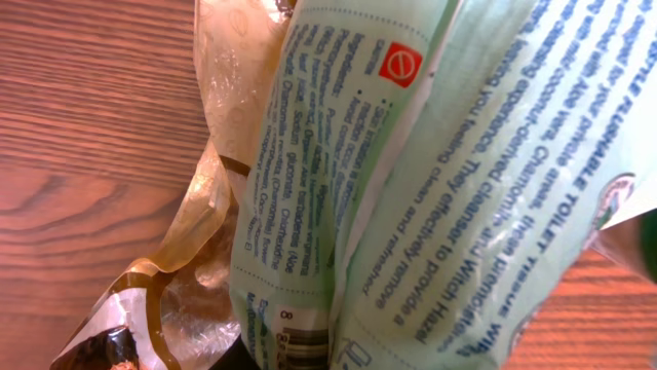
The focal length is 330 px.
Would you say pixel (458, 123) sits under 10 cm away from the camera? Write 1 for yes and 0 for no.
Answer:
1
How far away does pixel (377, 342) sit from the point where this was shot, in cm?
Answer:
6.2 cm
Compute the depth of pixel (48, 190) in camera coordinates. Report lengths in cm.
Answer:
15.8 cm
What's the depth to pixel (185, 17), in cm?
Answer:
14.0 cm
